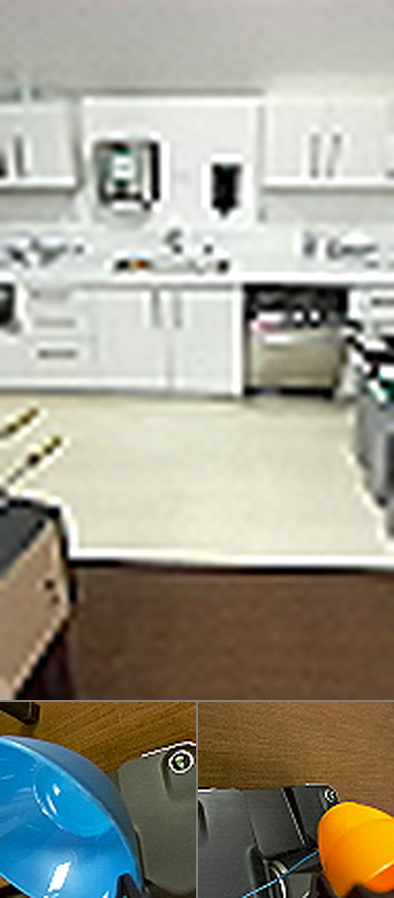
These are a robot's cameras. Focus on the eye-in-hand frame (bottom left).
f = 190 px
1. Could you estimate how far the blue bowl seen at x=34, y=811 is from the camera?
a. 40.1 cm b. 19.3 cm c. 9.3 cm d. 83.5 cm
b
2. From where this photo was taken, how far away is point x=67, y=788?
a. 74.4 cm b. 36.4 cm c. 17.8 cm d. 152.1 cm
c
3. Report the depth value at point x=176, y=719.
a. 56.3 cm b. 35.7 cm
a
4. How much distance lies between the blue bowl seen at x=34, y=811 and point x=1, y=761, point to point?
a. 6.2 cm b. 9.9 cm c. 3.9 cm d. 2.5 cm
a
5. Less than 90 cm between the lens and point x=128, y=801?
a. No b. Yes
b
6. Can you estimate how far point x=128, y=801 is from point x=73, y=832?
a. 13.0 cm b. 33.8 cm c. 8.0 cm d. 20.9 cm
b
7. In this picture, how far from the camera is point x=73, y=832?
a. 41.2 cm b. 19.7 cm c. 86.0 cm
b
